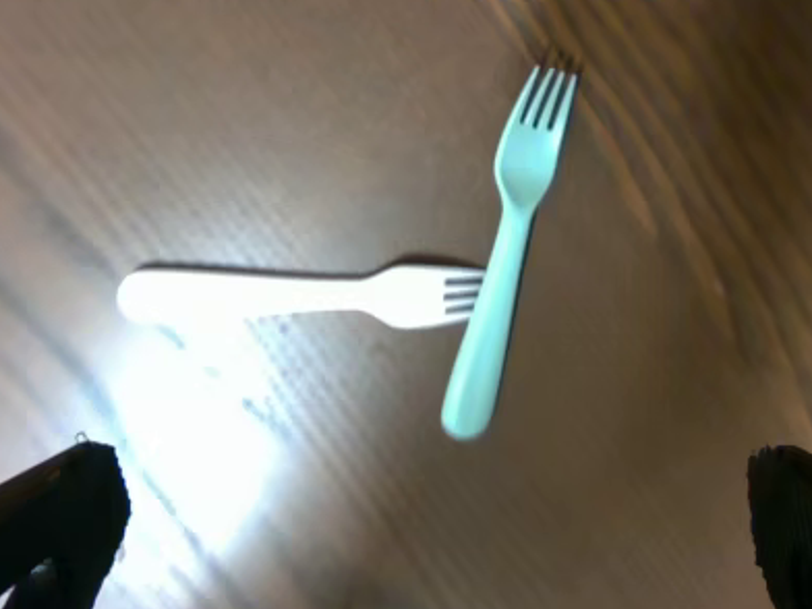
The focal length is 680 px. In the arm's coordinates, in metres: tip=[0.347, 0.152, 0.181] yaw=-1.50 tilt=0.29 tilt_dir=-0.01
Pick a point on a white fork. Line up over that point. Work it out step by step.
White fork: pixel (413, 295)
Spot straight below the gripper: (415, 248)
Gap right in the picture ≈ 0.000 m
Gap up in the picture ≈ -0.020 m
Picture right, in the arm's axes = (cos(yaw), sin(yaw)) = (cos(-1.50), sin(-1.50)) = (0.071, -0.997)
Picture up, in the arm's axes = (-sin(yaw), cos(yaw)) = (0.997, 0.071)
Move = gap right × picture right + gap up × picture up = 0.000 × (0.071, -0.997) + (-0.020) × (0.997, 0.071) = (-0.020, -0.001) m
New position = tip + move = (0.347, 0.152) + (-0.020, -0.001) = (0.327, 0.151) m
Distance to move = √((-0.020)² + (-0.001)²) = 0.02002 m
Lined up already (within 0.02 m)? 0.02002 ≥ 0.02, so no
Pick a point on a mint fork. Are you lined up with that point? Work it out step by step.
Mint fork: pixel (541, 110)
Spot straight below the gripper: (415, 248)
Gap right in the picture ≈ 0.050 m
Gap up in the picture ≈ 0.059 m
Picture right, in the arm's axes = (cos(yaw), sin(yaw)) = (cos(-1.50), sin(-1.50)) = (0.071, -0.997)
Picture up, in the arm's axes = (-sin(yaw), cos(yaw)) = (0.997, 0.071)
Move = gap right × picture right + gap up × picture up = 0.050 × (0.071, -0.997) + 0.059 × (0.997, 0.071) = (0.062, -0.046) m
New position = tip + move = (0.347, 0.152) + (0.062, -0.046) = (0.409, 0.106) m
Distance to move = √(0.062² + (-0.046)²) = 0.077 m
Lined up (within 0.02 m)? 0.077 ≥ 0.02, so no
